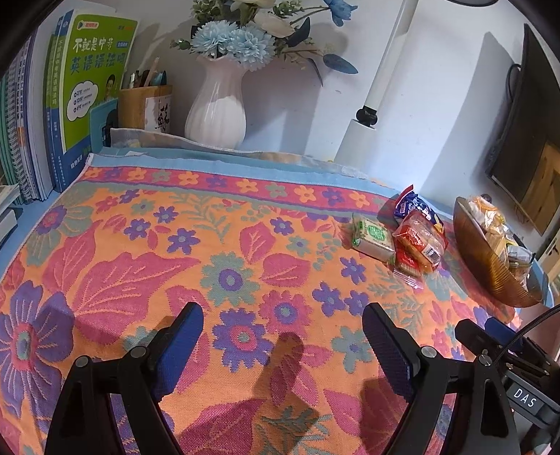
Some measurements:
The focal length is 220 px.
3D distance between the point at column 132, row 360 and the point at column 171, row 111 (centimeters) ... 38.0
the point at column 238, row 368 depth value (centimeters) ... 11.5
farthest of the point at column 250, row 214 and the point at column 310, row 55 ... point at column 310, row 55
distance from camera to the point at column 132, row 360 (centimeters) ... 5.7
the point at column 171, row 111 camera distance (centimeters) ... 31.1
